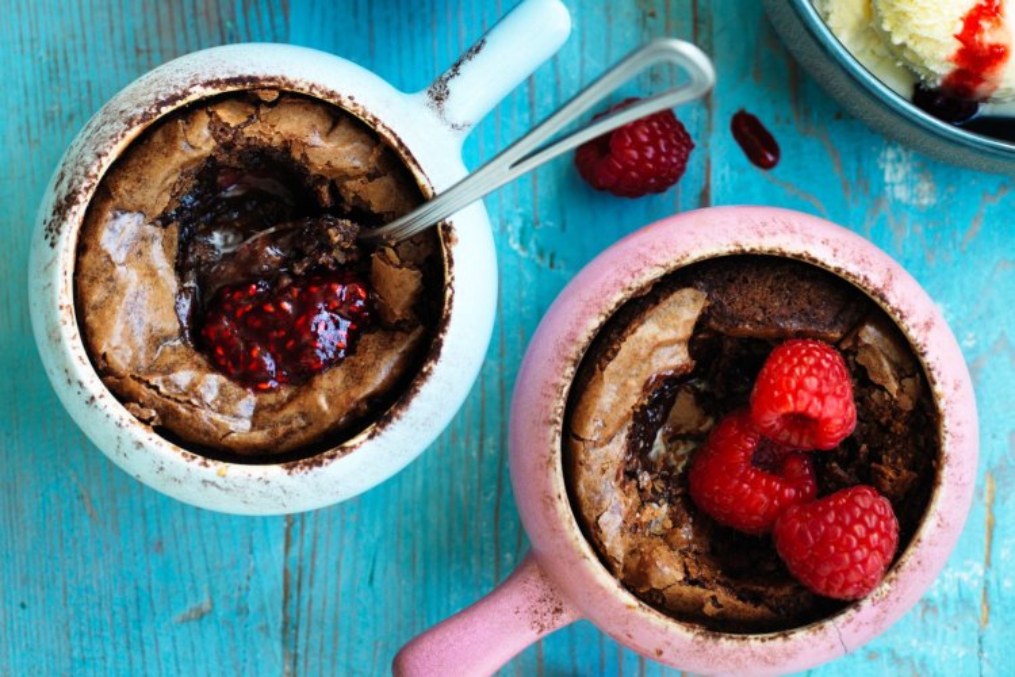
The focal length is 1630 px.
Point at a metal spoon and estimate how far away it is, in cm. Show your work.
Pixel: (552, 125)
Edge pixels: (360, 238), (701, 52)
Apparent size = √((701 - 360)² + (238 - 52)²) = 388 px
Actual size ≈ 7.9 cm
Distance from the camera = focal length · actual size / apparent size = 1630 · 7.9 / 388 = 33.2 cm
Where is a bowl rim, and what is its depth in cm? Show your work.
Pixel: (62, 263)
Edge pixels: (237, 511), (249, 44)
Apparent size = √((249 - 237)² + (511 - 44)²) = 467 px
Actual size ≈ 10.4 cm
Distance from the camera = focal length · actual size / apparent size = 1630 · 10.4 / 467 = 36.3 cm
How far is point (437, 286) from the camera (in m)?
0.373
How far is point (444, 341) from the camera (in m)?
0.366
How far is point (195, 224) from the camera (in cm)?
39.3
